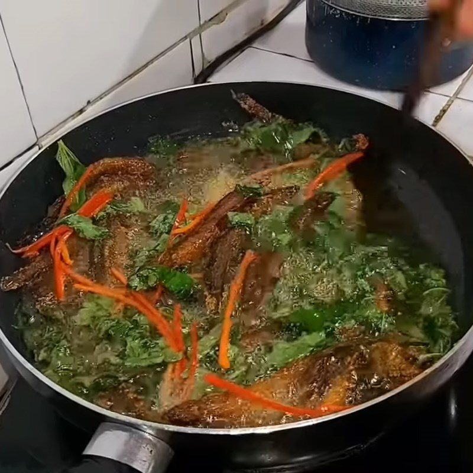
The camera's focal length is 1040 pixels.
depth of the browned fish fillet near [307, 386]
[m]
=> 0.598
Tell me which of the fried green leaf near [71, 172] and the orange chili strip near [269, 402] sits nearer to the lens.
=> orange chili strip
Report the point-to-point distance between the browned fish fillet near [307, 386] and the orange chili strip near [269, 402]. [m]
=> 0.025
